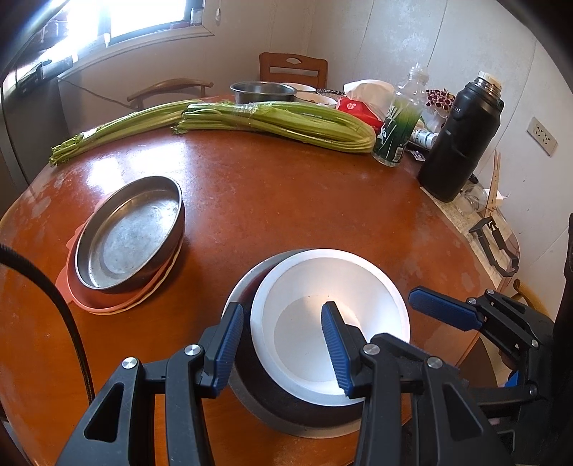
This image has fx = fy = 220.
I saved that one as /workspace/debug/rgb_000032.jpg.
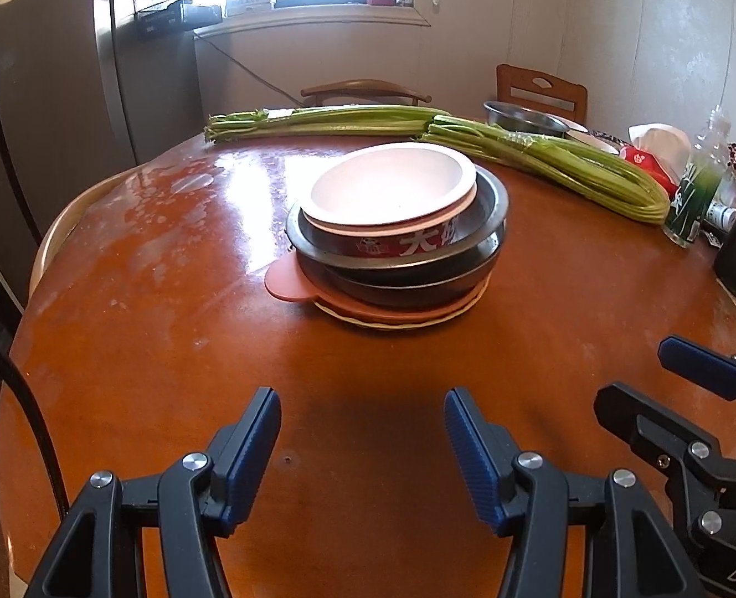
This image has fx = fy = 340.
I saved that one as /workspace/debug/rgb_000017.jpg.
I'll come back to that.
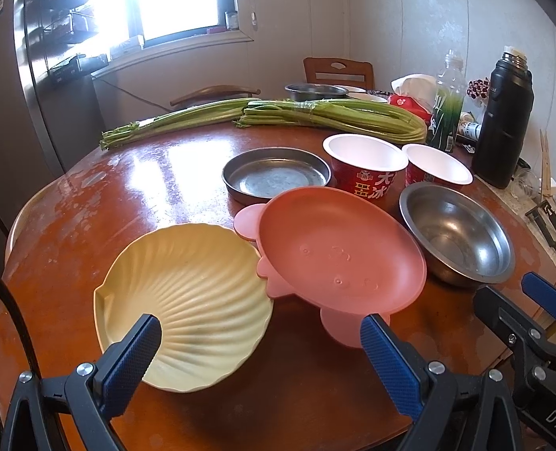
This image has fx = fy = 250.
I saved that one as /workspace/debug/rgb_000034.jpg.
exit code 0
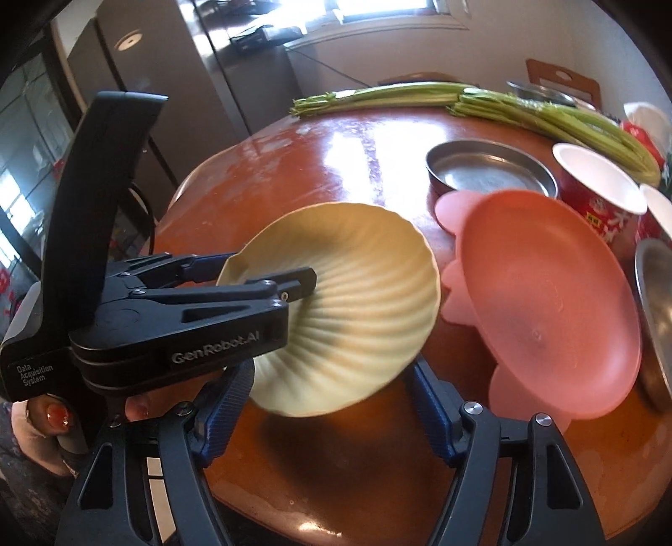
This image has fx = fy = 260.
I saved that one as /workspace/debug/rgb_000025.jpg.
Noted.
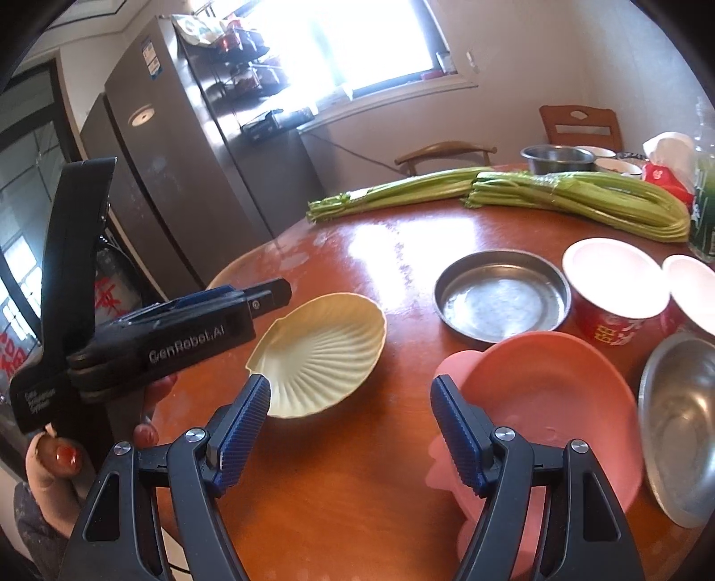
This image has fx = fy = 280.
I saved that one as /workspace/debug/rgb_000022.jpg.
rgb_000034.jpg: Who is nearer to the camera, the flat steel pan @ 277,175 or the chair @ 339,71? The closer one is the flat steel pan.
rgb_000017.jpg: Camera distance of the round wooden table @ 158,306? Approximately 227 mm.
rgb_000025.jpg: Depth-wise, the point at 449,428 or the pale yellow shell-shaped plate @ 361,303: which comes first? I'd say the point at 449,428.
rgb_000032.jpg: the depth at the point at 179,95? Around 906 mm.
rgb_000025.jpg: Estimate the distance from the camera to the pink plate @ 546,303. That's 120 mm.
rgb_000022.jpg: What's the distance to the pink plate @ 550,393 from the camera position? That's 155 mm.
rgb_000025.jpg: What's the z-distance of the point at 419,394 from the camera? Maybe 94 mm.
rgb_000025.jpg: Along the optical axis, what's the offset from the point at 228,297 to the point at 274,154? Close to 275 mm.
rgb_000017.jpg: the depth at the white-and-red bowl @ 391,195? Around 225 mm.
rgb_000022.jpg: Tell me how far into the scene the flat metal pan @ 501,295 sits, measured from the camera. Roughly 250 mm from the viewpoint.
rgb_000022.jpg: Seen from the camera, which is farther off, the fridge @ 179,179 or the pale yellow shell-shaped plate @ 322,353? Looks like the fridge.
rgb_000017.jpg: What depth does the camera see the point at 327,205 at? Its depth is about 205 mm.
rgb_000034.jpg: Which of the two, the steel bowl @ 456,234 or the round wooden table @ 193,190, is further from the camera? It would be the round wooden table.
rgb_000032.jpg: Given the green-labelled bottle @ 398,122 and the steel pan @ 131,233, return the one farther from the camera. The green-labelled bottle, it's more distant.
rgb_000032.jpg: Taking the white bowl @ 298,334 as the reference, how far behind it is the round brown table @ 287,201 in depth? Just about 142 mm.
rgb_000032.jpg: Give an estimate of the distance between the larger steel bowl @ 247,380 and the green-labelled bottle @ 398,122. About 441 mm apart.
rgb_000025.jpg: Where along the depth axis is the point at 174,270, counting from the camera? It's about 156 mm away.
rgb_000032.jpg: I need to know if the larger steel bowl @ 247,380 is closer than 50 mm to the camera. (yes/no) No.
